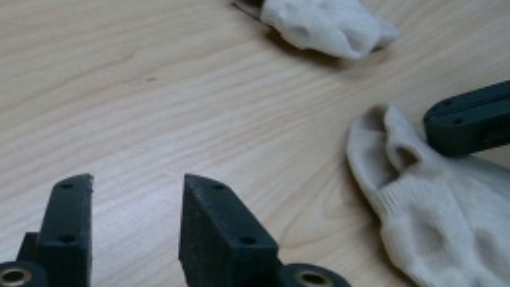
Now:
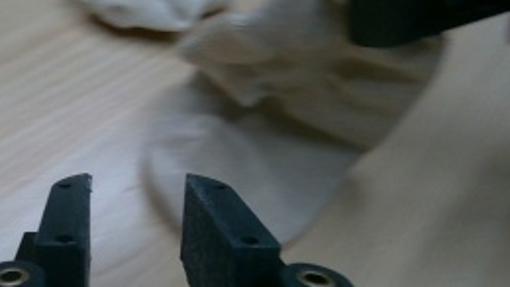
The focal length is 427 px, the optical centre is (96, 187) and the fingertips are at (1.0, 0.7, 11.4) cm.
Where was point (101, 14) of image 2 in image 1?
[284, 32]
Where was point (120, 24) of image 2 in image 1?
[301, 44]
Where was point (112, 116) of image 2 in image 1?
[291, 121]
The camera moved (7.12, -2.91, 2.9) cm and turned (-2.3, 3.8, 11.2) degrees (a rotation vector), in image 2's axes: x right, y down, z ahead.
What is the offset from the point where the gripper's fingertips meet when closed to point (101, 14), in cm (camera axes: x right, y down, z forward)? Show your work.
Match in image 1: (284, 32)
Lens distortion: small
Corrected for the turn = (284, 32) rotated by (2.3, -3.8, -11.2) degrees = (219, -14)
Shift in x = 219 - 101 = 118 px
Pixels from centre = 219 - 96 = 123 px
Depth = (focal length × move right - pixels from centre × move ahead) / shift = (427 × 7.12 - 123 × 2.9) / 118 = (3040.24 - 356.7) / 118 = 2683.54 / 118 = 22.7 cm
Right of the camera = (x - centre x) × depth / focal length = (101 - 96) × 22.7 / 427 = 0.3 cm
Down from the camera = (y - centre y) × depth / focal length = (14 - 187) × 22.7 / 427 = -9.2 cm
Offset = (right, down, depth) - fingertips = (0.3, -9.2, 22.7) - (1.0, 0.7, 11.4) = (-0.7, -9.9, 11.3) cm
Is that point where the fingertips would close? no
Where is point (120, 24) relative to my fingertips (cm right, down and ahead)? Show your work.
Match in image 1: (301, 44)
Lens distortion: small
Corrected for the turn = (301, 44) rotated by (2.3, -3.8, -11.2) degrees = (238, -5)
Shift in x = 238 - 120 = 118 px
Pixels from centre = 238 - 96 = 142 px
Depth = (focal length × move right - pixels from centre × move ahead) / shift = (427 × 7.12 - 142 × 2.9) / 118 = (3040.24 - 411.8) / 118 = 2628.44 / 118 = 22.3 cm
Right of the camera = (x - centre x) × depth / focal length = (120 - 96) × 22.3 / 427 = 1.3 cm
Down from the camera = (y - centre y) × depth / focal length = (24 - 187) × 22.3 / 427 = -8.5 cm
Offset = (right, down, depth) - fingertips = (1.3, -8.5, 22.3) - (1.0, 0.7, 11.4) = (0.3, -9.2, 10.9) cm
Is that point where the fingertips would close? no
